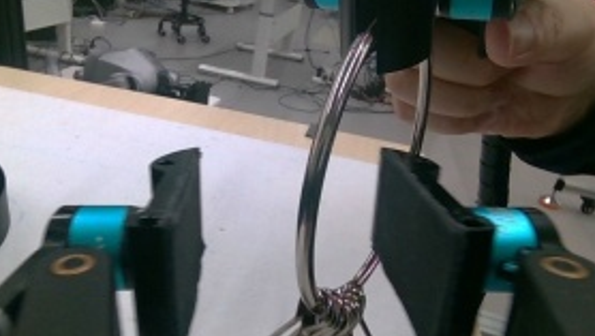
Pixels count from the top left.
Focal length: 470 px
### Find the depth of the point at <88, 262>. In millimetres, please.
67 mm

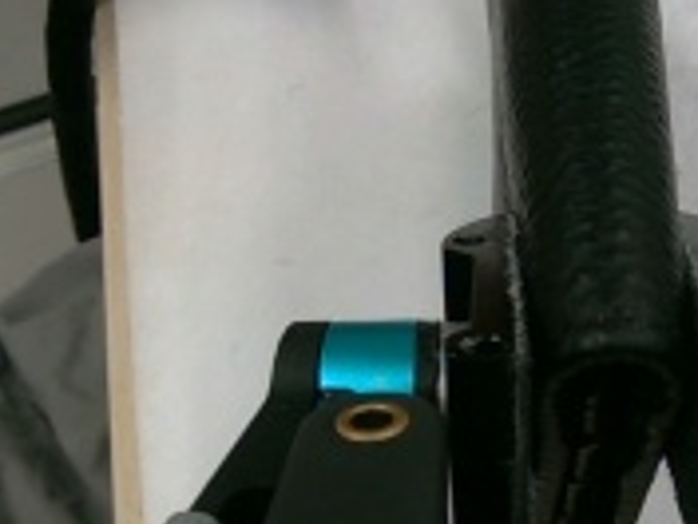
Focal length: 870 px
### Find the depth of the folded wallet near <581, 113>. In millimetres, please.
112 mm

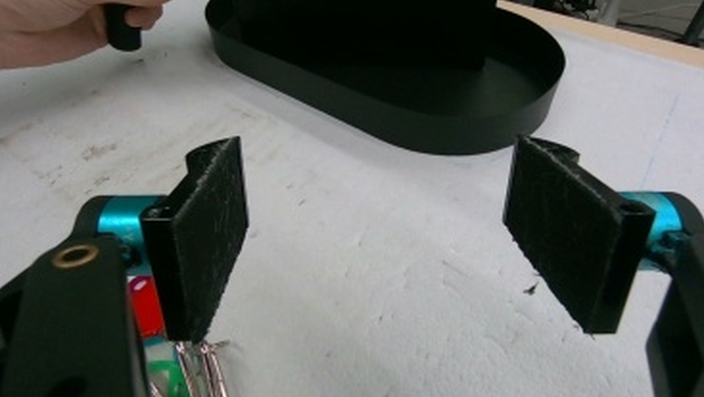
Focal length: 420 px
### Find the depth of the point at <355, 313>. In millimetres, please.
189 mm

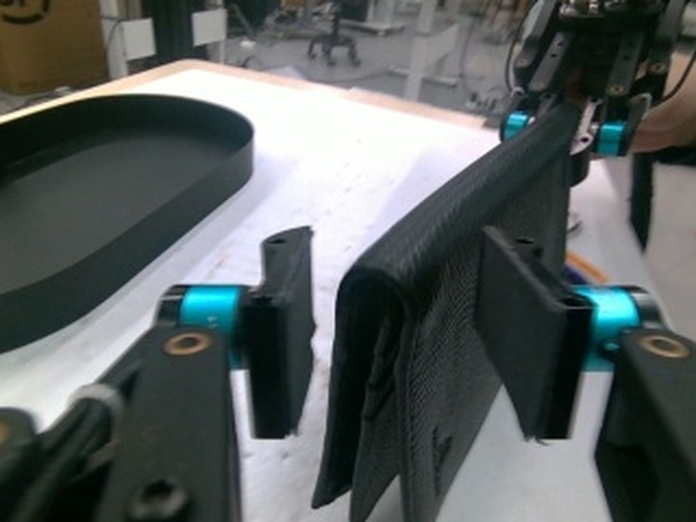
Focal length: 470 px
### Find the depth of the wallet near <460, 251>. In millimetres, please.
107 mm

